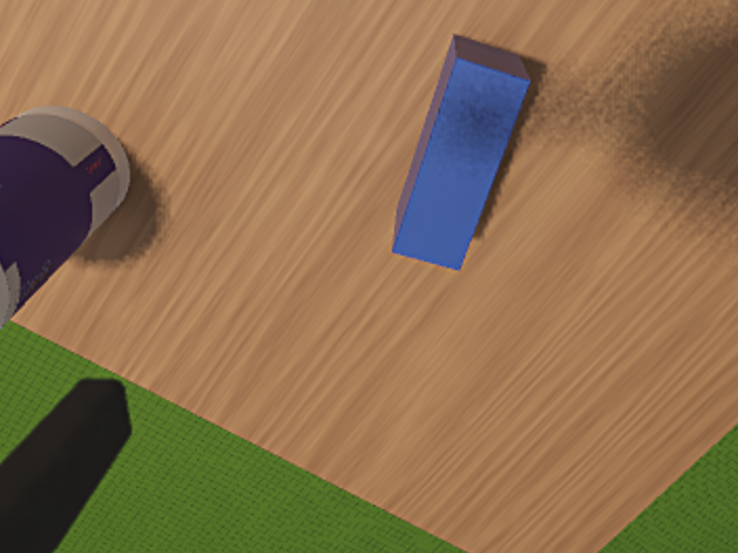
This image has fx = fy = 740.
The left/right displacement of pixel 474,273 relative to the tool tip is 0.2 inches right.
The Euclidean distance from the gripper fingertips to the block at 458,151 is 9.7 inches.
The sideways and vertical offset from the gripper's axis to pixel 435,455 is 0.8 inches left and 10.8 inches down.
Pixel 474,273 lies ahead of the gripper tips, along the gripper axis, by 11.9 inches.
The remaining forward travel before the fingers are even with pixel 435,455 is 12.0 inches.
